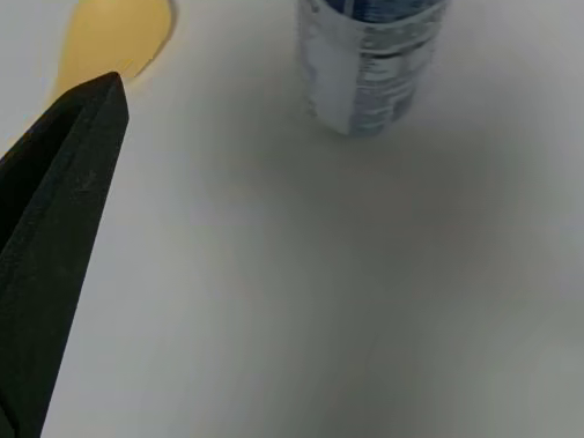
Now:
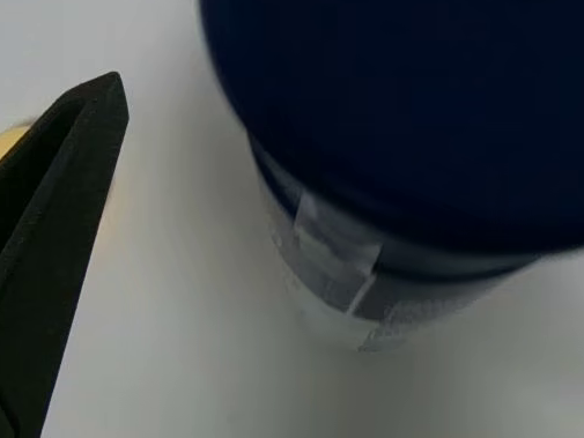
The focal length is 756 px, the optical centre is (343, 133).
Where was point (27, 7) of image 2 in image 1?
out of view
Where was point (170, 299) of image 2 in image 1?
[212, 112]
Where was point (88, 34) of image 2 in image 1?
out of view
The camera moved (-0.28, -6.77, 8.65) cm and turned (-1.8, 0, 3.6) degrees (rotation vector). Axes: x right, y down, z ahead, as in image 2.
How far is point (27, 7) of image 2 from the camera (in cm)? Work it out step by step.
Match in image 1: out of view, so can't triangulate
Depth ≈ 26.7 cm
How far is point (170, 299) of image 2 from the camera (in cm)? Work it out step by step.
Match in image 1: (212, 112)
Lens distortion: small
Without the rotation = (212, 112) rotated by (1.8, 0, -3.6) degrees = (210, 97)
Disparity in y = 97 - 299 = -202 px
Pixels from centre = 97 - 133 = -36 px
Depth = (focal length · move down - pixels from centre · move ahead) / disparity = (756 · (-6.77) - (-36) · 8.65) / (-202) = (-5118.12 - (-311.4)) / (-202) = -4806.72 / (-202) = 23.8 cm
